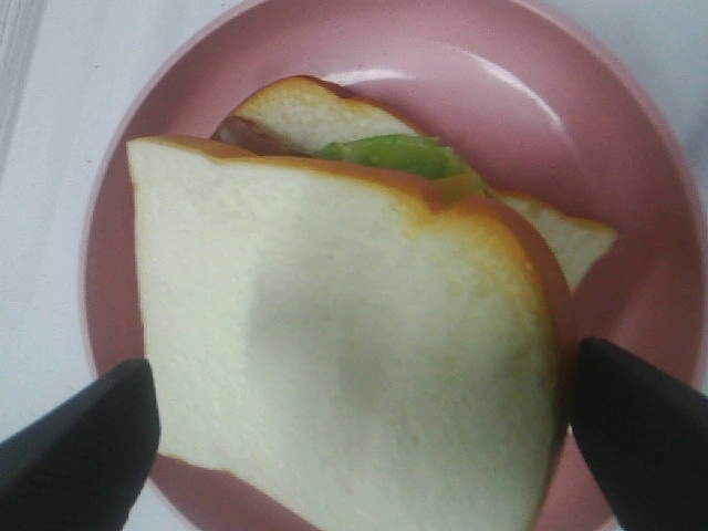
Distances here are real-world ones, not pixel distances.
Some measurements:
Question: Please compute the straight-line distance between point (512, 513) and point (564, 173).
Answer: 115 mm

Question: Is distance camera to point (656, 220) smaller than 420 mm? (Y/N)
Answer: Y

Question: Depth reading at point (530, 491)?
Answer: 102 mm

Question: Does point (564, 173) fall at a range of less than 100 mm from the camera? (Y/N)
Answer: N

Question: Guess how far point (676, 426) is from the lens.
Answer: 85 mm

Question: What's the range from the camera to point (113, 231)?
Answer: 205 mm

